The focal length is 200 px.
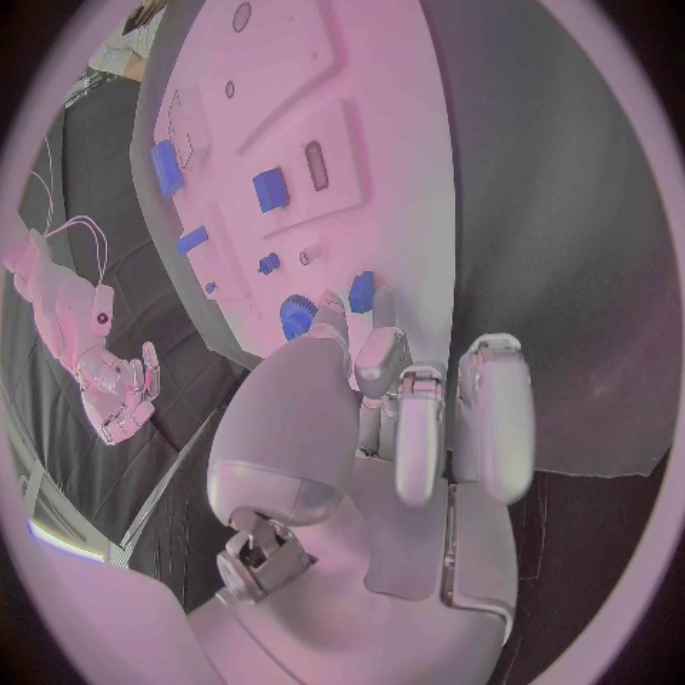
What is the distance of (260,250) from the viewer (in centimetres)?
17.9

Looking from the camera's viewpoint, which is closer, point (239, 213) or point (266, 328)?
point (239, 213)

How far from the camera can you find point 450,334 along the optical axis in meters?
0.125

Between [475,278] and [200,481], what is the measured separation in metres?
1.204

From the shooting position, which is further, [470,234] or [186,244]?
[186,244]

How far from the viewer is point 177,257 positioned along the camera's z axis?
347mm

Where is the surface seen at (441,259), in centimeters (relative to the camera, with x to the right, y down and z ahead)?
(5.7, -4.2, 10.2)

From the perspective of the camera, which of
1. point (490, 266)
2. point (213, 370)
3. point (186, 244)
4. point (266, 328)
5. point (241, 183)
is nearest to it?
point (490, 266)

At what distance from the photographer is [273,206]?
0.114 metres

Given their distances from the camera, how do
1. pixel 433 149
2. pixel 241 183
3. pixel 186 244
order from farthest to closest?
1. pixel 186 244
2. pixel 241 183
3. pixel 433 149

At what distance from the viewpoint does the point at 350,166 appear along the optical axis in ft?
0.299

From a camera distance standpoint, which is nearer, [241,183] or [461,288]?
[461,288]

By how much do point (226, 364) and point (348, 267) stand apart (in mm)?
1496

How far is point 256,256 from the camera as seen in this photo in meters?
0.189

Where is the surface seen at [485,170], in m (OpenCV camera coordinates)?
(0.073, -0.074, 0.068)

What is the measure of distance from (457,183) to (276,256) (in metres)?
0.159

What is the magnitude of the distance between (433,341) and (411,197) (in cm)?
8.2

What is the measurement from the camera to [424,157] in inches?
3.02

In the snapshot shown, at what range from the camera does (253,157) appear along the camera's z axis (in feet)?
0.388

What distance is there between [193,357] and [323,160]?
137.2 cm

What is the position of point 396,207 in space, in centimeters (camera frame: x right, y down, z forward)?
(3.0, -6.5, 10.0)

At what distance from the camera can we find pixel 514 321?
0.324 feet

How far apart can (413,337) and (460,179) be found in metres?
0.094
